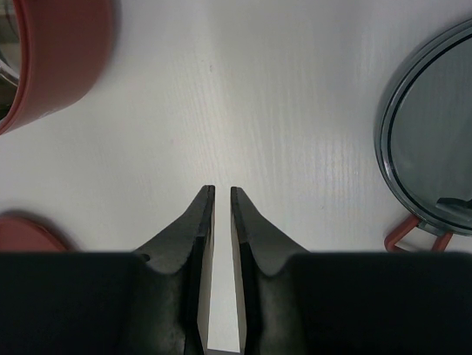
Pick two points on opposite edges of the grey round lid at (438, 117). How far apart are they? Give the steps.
True span ~ 12.4 cm
Edges: (438, 37), (438, 227)
Apparent span = 227 - 37 = 190 px
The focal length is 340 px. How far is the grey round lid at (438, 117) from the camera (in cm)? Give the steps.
Depth = focal length * true span / apparent span = 340 * 12.4 / 190 = 22.2 cm
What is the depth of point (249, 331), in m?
0.064
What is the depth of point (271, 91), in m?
0.238
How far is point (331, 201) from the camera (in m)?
0.257
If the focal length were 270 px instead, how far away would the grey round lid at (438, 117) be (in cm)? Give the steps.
Depth = focal length * true span / apparent span = 270 * 12.4 / 190 = 17.6 cm
